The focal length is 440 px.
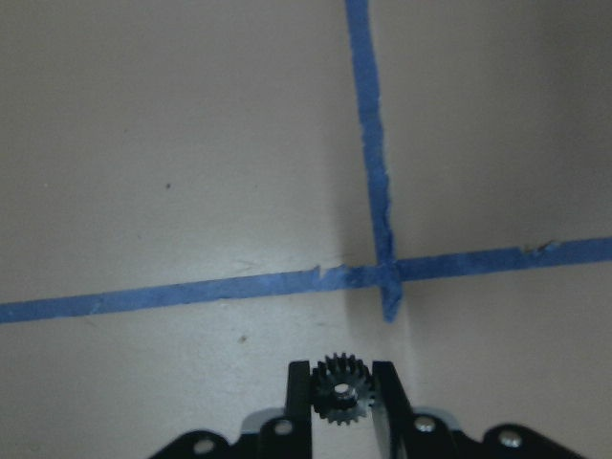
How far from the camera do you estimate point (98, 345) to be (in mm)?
220

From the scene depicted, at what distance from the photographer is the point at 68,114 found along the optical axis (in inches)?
8.07

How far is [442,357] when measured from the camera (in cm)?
19.9

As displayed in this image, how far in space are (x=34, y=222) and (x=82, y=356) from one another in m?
0.070

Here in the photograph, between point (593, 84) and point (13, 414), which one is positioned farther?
point (13, 414)

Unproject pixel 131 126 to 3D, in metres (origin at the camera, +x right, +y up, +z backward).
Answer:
(-0.080, 0.048, -0.202)

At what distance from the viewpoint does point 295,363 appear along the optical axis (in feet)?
0.524

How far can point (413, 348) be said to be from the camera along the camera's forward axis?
200 mm

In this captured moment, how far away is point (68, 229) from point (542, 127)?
21.8 cm

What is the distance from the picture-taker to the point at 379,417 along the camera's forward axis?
138 mm

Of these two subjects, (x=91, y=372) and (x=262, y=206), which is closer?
(x=262, y=206)

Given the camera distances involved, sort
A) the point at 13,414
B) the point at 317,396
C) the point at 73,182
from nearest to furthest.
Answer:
1. the point at 317,396
2. the point at 73,182
3. the point at 13,414

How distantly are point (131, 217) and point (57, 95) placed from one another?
0.065 metres

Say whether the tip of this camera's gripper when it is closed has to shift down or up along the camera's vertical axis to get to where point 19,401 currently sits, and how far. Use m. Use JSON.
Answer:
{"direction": "down", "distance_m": 0.031}

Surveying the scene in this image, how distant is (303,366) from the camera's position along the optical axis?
0.511 feet

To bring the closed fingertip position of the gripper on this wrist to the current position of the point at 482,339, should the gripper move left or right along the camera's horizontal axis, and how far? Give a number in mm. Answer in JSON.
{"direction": "right", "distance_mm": 65}

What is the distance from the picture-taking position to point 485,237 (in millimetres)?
190

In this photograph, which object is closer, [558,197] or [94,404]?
[558,197]

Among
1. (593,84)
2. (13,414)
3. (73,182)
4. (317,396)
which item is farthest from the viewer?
(13,414)

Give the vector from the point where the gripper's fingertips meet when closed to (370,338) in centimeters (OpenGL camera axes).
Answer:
(1.7, 0.9, -4.1)

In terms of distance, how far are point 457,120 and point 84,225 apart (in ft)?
0.579

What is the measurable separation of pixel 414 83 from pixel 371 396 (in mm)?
124

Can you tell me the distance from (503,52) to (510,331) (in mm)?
118

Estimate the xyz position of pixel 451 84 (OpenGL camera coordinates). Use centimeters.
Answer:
(6.0, 6.0, -18.3)

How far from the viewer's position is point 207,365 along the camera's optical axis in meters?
0.214

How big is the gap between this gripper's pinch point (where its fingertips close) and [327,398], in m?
0.015

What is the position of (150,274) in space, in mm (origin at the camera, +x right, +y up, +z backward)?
(-74, -21, -211)
